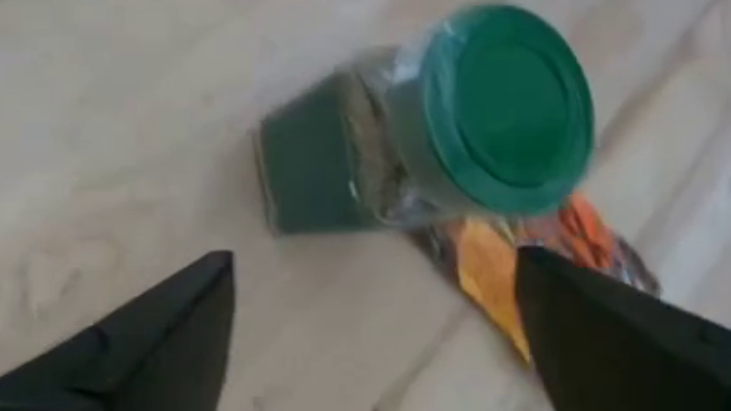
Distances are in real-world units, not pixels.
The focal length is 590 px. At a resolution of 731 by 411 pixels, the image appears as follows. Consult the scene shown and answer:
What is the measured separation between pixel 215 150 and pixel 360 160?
7.9cm

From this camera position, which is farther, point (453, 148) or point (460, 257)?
point (460, 257)

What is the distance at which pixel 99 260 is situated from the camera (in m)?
0.179

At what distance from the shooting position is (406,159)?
0.400 feet

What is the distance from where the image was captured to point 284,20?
0.213 metres

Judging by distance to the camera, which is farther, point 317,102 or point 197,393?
point 317,102

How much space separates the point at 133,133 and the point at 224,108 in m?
0.032

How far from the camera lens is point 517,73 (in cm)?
12.1

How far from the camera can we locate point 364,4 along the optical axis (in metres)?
0.230

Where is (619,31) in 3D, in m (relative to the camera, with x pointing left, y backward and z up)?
(-0.125, -0.297, 0.086)

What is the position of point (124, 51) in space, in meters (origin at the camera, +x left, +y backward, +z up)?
(0.080, -0.186, 0.051)

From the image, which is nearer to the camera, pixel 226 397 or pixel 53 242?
pixel 53 242

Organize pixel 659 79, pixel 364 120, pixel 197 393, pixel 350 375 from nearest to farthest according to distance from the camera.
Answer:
pixel 197 393
pixel 364 120
pixel 350 375
pixel 659 79

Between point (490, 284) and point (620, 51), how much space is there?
14.6 centimetres

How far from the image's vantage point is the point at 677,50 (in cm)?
31.6

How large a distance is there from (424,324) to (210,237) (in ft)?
0.294

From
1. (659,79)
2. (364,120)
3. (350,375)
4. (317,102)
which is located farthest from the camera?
(659,79)

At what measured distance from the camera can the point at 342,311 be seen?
216mm

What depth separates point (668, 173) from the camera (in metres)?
0.304

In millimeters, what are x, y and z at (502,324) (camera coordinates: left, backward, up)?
(-53, -239, -46)

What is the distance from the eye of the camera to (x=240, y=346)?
198 mm

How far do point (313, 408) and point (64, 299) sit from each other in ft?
0.299

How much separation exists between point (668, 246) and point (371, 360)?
0.169m
